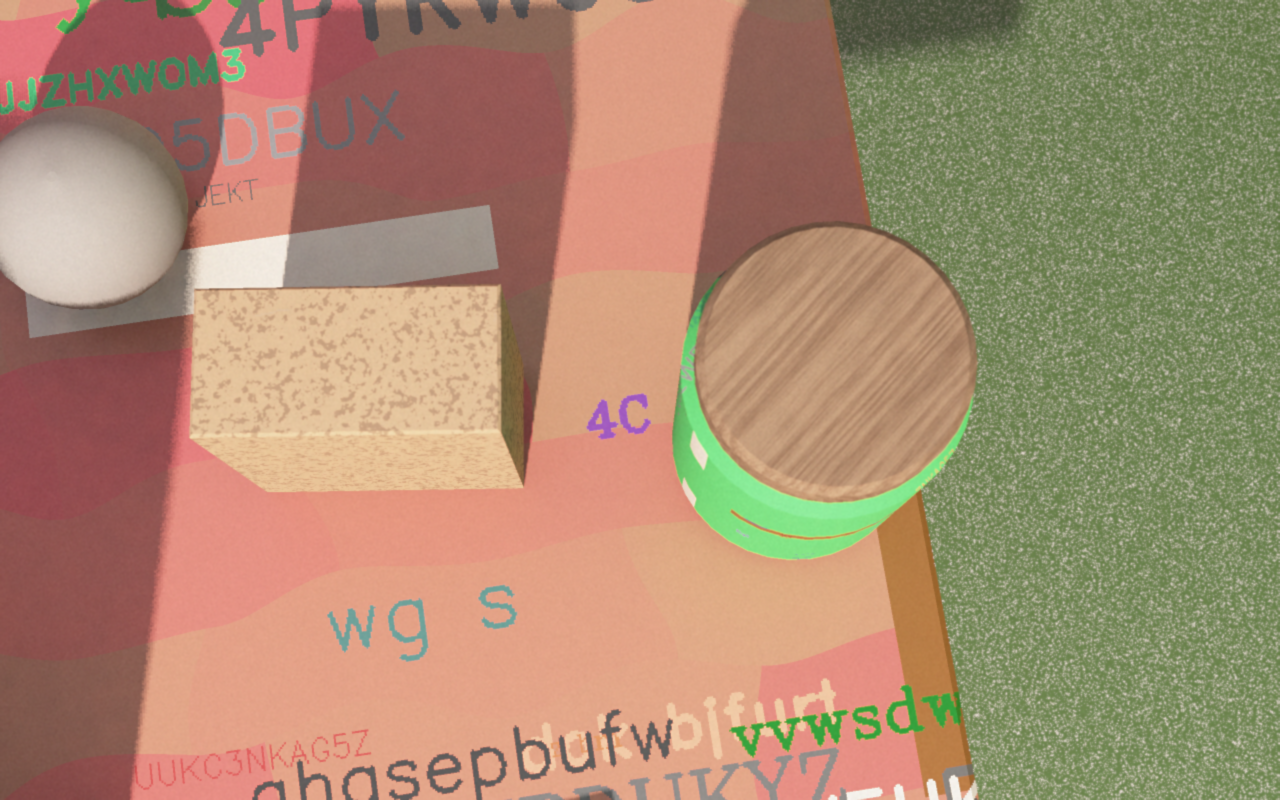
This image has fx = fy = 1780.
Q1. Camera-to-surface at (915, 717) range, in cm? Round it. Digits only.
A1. 50

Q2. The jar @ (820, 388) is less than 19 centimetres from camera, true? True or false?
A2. false

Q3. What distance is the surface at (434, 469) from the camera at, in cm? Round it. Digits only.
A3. 47

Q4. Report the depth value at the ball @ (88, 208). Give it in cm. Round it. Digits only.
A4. 47

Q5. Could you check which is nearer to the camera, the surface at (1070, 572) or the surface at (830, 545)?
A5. surface at (830, 545)

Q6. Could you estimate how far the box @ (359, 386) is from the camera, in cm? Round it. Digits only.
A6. 42

